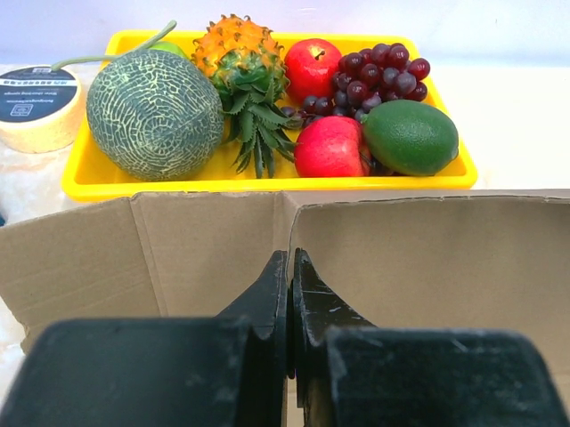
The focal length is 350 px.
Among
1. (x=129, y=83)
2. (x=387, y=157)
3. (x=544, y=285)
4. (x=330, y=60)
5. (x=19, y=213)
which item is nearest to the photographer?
(x=544, y=285)

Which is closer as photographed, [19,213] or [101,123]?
[101,123]

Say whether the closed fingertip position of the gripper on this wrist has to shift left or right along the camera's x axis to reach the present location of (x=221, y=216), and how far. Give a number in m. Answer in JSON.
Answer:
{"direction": "left", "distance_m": 0.034}

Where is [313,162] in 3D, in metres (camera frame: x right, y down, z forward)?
(0.022, -0.048, 0.321)

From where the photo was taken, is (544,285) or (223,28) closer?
(544,285)

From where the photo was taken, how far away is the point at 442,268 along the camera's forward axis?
0.180 m

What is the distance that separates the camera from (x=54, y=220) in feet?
0.515

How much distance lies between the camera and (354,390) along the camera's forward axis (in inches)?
1.18

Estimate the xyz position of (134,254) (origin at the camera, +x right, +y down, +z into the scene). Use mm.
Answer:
(-78, 21, 175)

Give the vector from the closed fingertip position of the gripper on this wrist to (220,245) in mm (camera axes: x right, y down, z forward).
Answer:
(-36, -3, 28)

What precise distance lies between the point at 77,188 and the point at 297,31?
0.350m

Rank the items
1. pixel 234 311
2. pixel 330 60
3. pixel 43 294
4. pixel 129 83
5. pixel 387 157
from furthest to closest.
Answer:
pixel 330 60 → pixel 387 157 → pixel 129 83 → pixel 43 294 → pixel 234 311

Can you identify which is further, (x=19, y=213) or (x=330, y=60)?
(x=330, y=60)

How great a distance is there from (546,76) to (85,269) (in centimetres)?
66.7

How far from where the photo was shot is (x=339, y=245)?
0.553 feet

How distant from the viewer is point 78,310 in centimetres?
17.4

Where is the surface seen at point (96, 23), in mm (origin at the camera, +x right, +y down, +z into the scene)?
(-246, -243, 439)

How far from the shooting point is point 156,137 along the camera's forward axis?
0.933ft

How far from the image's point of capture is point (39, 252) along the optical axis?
0.158 meters

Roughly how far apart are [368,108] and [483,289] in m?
0.225

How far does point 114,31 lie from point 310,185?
1.175ft

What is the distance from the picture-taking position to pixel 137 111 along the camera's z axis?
0.275 meters

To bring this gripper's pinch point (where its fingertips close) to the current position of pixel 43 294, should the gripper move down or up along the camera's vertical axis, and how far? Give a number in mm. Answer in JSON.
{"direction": "down", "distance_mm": 20}

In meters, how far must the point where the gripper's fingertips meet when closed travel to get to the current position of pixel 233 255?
0.042

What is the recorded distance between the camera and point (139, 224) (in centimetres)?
17.0

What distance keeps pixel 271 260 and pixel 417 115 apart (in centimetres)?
22.2

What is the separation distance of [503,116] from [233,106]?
37.3 centimetres
